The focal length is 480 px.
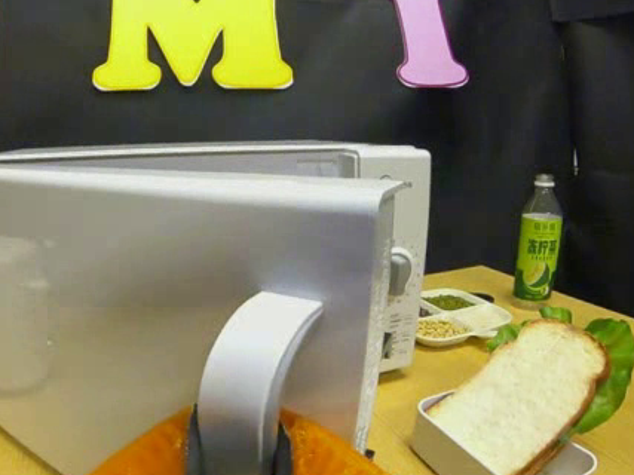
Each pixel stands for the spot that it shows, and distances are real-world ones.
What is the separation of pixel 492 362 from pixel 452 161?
2.156ft

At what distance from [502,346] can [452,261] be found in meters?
0.628

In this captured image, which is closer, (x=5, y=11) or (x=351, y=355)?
(x=351, y=355)

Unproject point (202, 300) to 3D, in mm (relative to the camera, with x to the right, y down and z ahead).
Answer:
(-35, 23, 144)

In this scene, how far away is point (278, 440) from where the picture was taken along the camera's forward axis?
11.6cm

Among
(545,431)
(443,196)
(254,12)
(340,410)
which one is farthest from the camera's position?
(443,196)

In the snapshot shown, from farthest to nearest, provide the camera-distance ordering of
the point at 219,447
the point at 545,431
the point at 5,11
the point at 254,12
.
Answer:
the point at 254,12 → the point at 5,11 → the point at 545,431 → the point at 219,447

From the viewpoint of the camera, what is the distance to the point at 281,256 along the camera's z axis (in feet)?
0.432

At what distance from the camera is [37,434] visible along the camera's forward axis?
0.229 m

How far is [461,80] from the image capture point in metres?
0.876

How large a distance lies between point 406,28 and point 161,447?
89.6 centimetres

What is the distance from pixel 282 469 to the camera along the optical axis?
102mm

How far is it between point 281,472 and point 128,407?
9.8cm

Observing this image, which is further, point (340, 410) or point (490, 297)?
point (490, 297)

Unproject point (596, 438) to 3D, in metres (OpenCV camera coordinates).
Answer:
(0.239, 0.191, 0.313)

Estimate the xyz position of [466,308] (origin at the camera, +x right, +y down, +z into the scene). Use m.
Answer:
(0.195, 0.104, 0.587)

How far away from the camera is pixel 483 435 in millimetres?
272

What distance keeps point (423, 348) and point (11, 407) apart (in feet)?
1.346

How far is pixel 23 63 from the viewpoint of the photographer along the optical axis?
563mm

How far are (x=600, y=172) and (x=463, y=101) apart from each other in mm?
382

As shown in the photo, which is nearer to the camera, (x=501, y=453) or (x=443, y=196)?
(x=501, y=453)

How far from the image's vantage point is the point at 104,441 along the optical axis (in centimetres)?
18.8

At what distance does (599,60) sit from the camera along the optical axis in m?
0.868
